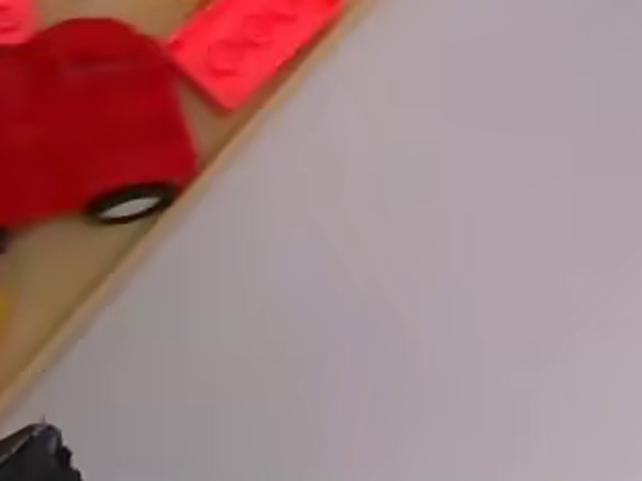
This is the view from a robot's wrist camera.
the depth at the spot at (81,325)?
The camera sees the spot at (81,325) at a depth of 26.4 cm.
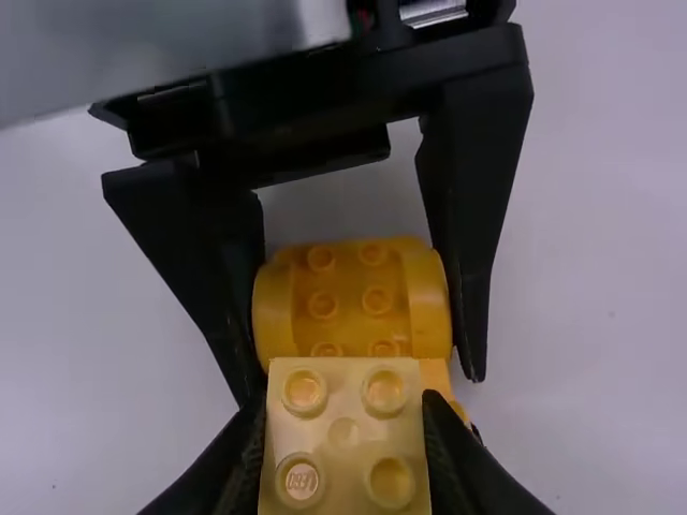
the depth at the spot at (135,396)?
The camera sees the spot at (135,396) at a depth of 14.0 cm.
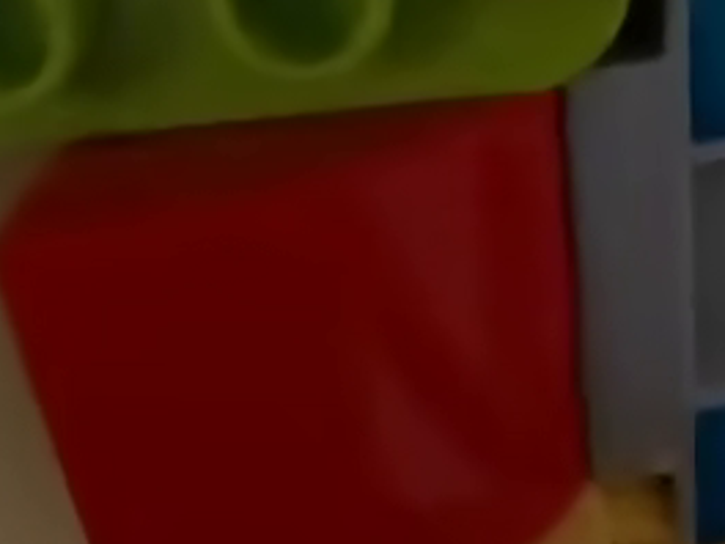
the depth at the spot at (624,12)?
The camera sees the spot at (624,12) at a depth of 6.3 cm.
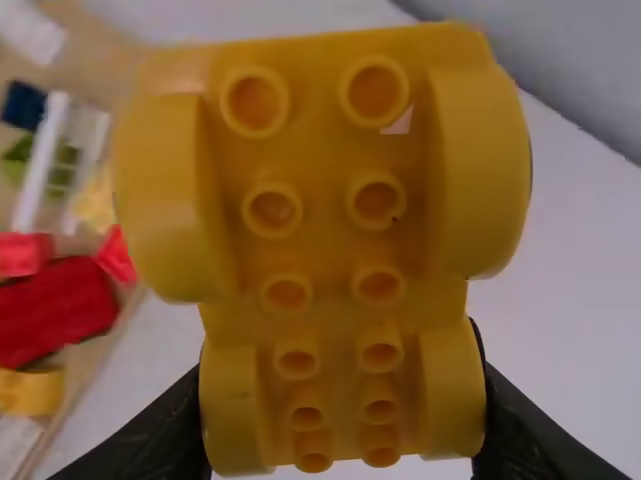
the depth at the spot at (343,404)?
The camera sees the spot at (343,404) at a depth of 8.6 cm.
